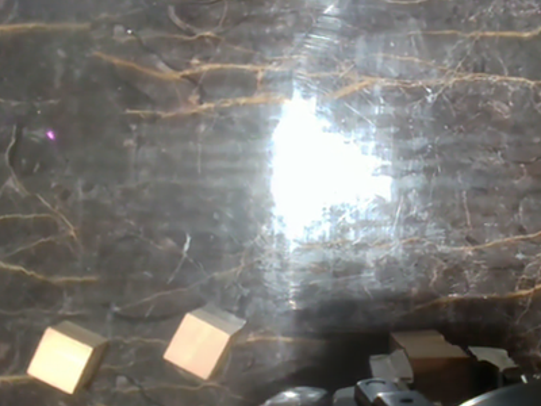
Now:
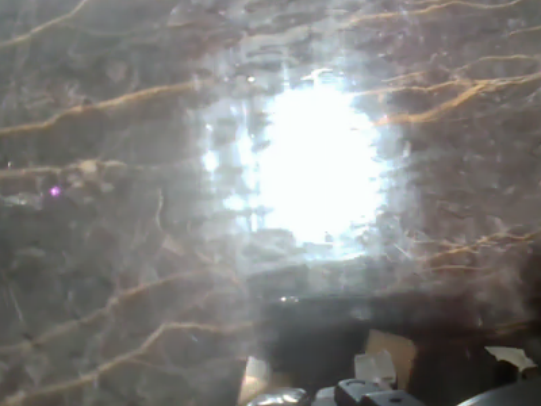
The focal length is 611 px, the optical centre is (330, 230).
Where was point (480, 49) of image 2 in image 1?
[373, 43]
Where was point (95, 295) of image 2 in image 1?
out of view
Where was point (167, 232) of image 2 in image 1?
[13, 170]
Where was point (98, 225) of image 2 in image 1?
out of view
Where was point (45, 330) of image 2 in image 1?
out of view
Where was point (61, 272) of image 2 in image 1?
out of view
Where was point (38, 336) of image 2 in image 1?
out of view
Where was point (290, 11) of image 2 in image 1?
out of view
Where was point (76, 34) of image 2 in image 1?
out of view
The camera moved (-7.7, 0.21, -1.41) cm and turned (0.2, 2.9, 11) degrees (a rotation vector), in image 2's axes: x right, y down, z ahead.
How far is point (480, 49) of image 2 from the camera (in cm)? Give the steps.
Same point in image 1: (373, 43)
Lens distortion: small
With the camera's turn undone = (373, 43) rotated by (-0.2, -2.9, -11) degrees = (306, 44)
Disparity in x = 306 - 480 = -174 px
Pixels from centre = 306 - 330 = -24 px
Depth = (focal length * move right - pixels from centre * move ahead) / disparity = (611 * (-7.7) - (-24) * (-1.41)) / (-174) = (-4704.7 - 33.84) / (-174) = -4738.54 / (-174) = 27.2 cm
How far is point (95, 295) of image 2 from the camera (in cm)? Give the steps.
Same point in image 1: out of view, so can't triangulate
Depth by eye: about 26.3 cm
